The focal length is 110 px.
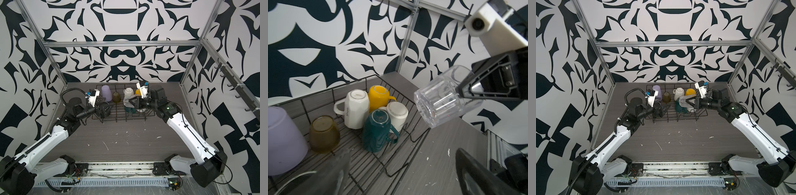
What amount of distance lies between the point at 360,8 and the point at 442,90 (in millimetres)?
513

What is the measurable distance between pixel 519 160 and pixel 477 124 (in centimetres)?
36.6

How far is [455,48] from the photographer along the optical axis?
62.0 centimetres

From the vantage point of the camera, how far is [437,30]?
65.1cm

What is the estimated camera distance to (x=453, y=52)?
63.5cm

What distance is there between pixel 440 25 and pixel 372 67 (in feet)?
1.575

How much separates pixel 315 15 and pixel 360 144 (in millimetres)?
442

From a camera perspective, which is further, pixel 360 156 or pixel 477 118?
pixel 477 118

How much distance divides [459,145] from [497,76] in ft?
1.435

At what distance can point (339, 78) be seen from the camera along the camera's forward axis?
1.873 ft

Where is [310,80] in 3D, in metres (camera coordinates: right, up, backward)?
(-0.372, 0.069, -0.476)

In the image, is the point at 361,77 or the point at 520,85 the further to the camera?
the point at 361,77

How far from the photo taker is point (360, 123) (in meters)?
0.376

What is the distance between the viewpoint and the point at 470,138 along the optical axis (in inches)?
21.94

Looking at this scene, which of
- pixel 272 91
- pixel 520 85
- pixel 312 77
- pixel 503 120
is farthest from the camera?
pixel 503 120

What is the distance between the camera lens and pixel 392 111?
38.1cm

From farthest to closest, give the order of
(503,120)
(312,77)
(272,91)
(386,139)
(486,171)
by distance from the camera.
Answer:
(503,120) → (312,77) → (272,91) → (386,139) → (486,171)

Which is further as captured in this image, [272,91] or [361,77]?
[361,77]

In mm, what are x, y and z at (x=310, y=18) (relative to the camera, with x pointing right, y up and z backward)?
(-296, 252, -370)

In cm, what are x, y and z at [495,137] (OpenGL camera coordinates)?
(56.1, -21.2, -61.4)

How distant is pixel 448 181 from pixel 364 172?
0.283 m

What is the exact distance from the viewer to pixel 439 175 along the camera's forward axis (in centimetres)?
38.1

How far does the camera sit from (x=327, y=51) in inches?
18.23
